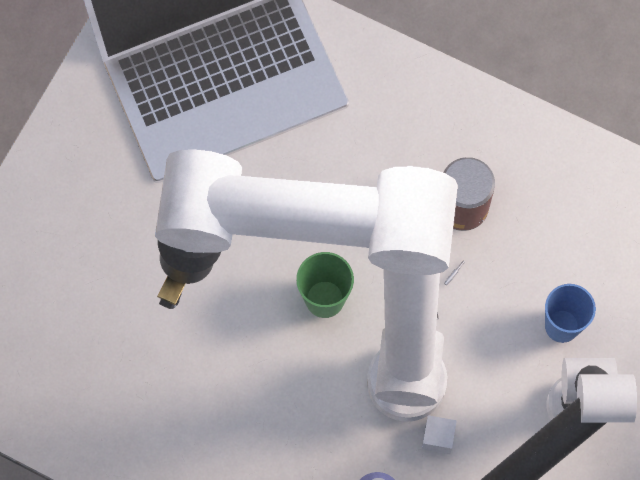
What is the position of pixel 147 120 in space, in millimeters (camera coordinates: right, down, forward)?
(-248, -171, 2817)

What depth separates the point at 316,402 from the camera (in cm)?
270.7

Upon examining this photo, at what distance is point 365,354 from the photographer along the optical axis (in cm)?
272.7

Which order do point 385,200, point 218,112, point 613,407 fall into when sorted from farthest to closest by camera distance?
point 218,112 > point 613,407 > point 385,200

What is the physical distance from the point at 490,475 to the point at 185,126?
2.305ft

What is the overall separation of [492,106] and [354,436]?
52.5 centimetres

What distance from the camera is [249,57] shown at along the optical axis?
284.7 centimetres

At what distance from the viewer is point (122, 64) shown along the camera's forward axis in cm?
284.3

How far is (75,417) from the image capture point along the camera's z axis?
2.700 meters

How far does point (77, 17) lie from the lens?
3.903 metres

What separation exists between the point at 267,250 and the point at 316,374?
19.3cm

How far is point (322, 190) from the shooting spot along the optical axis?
205.7 cm

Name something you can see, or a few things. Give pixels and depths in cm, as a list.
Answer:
- block [439, 434]: 265.3 cm
- laptop [213, 72]: 284.0 cm

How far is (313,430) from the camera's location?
2.695 m

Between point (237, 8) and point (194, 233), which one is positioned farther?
point (237, 8)

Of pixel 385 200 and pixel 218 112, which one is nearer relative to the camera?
pixel 385 200

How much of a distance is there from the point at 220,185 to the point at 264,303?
2.171 ft

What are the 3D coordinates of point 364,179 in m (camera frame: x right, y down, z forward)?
(0.064, -0.086, 2.805)
